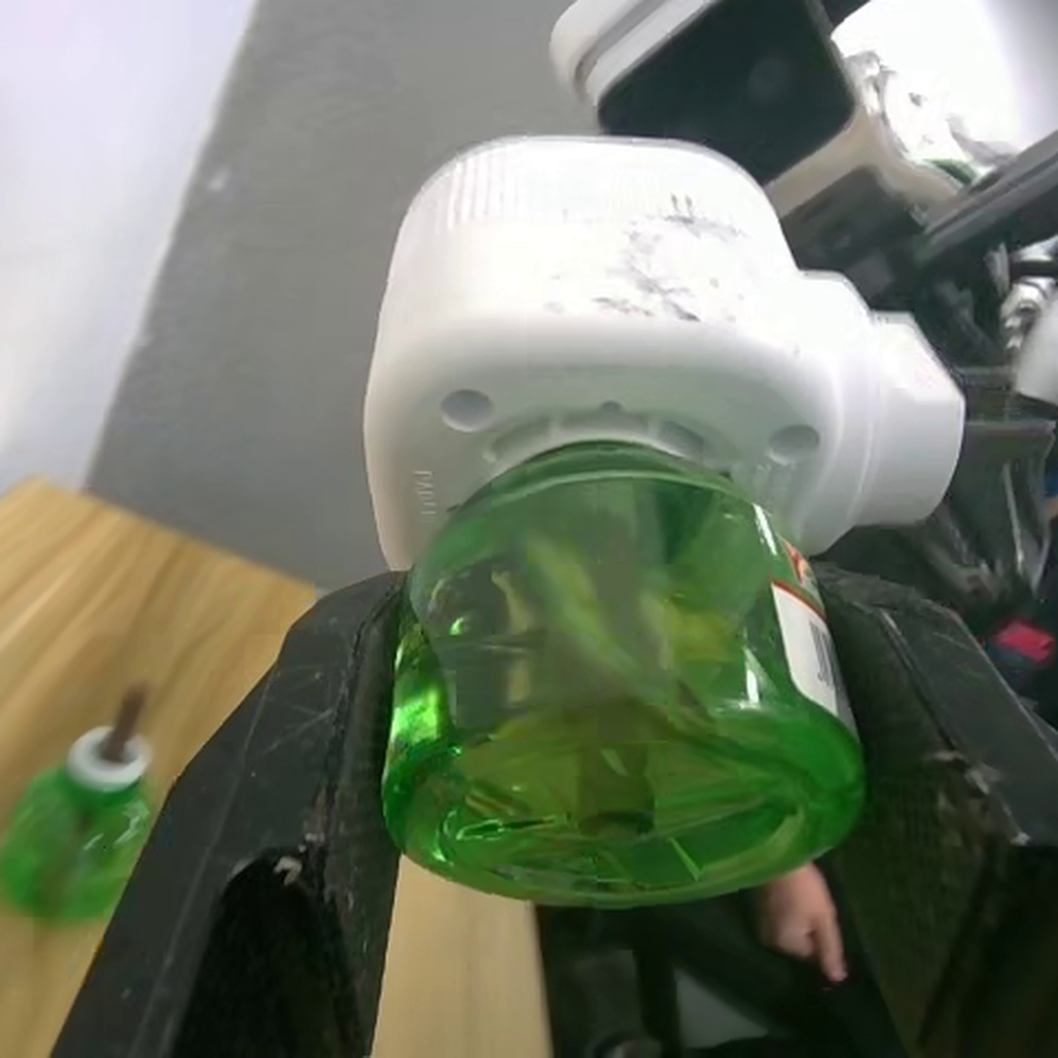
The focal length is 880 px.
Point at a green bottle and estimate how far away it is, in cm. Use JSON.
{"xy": [622, 732], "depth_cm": 6.8}
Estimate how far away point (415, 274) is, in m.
0.10
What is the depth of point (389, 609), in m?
0.09
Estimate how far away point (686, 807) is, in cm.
7.5
